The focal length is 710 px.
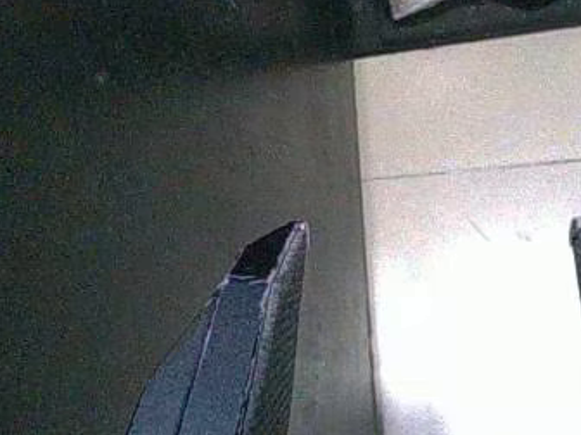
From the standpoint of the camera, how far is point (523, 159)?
717 millimetres

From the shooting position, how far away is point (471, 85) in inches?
29.46

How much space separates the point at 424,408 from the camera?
69.3 cm

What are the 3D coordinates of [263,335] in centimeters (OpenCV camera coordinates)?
(-0.3, 1.4, 8.5)

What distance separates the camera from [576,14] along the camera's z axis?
0.712m

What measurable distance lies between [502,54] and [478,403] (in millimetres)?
366

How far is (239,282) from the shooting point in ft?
0.304

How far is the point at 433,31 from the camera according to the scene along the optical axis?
749mm

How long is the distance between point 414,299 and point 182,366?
65.3 cm

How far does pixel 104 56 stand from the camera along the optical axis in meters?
0.256

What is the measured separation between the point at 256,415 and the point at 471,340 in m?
0.649

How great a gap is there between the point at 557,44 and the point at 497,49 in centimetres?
6.5

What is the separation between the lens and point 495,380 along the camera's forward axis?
680mm

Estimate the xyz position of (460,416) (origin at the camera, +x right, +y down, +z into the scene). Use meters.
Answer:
(0.164, 0.190, 0.681)

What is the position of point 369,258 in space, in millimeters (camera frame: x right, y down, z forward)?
(84, 41, 739)

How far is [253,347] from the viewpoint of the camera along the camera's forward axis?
83 mm

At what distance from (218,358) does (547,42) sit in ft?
2.432

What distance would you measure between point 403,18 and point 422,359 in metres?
0.363
